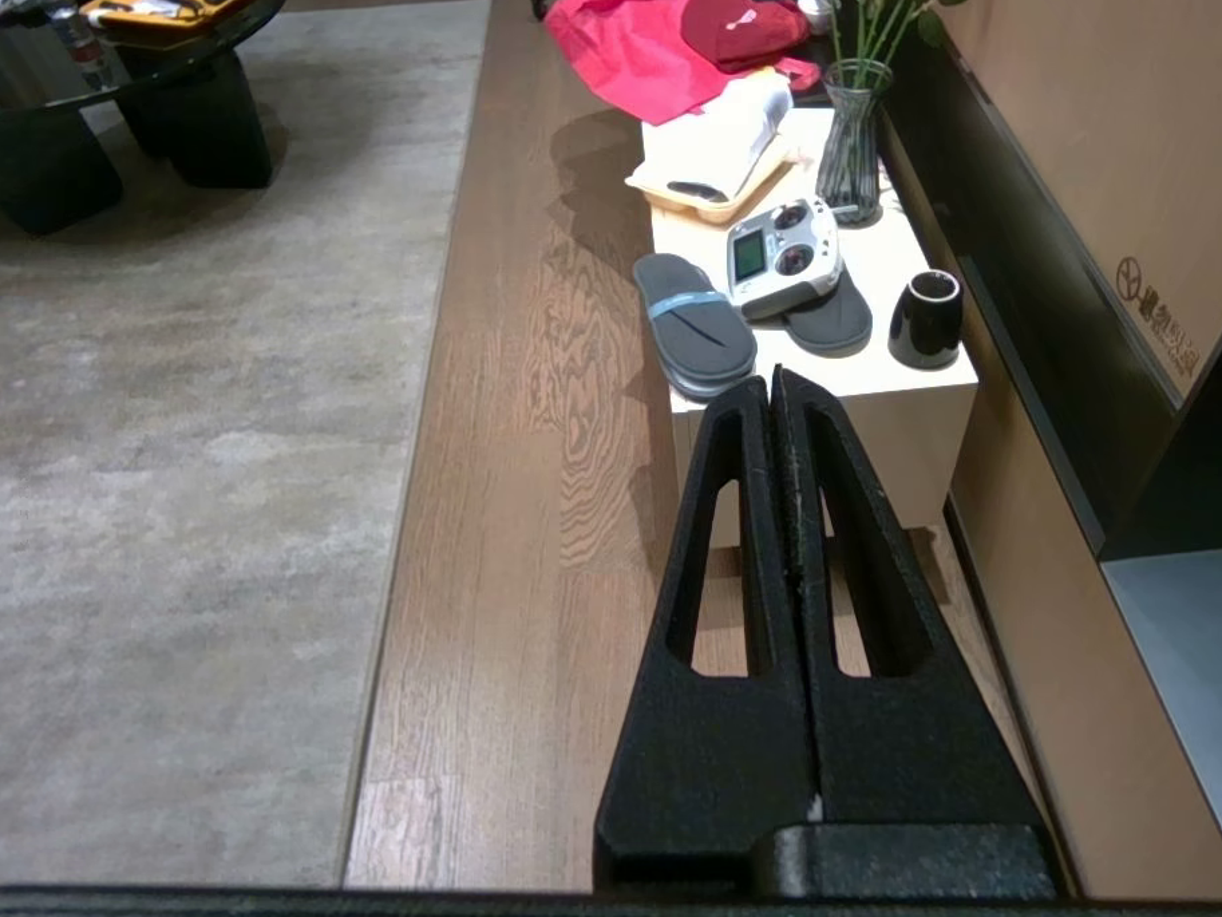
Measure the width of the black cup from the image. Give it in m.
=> 0.08
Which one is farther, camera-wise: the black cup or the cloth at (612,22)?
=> cloth
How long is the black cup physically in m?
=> 0.12
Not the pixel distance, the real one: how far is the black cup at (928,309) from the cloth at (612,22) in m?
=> 0.95
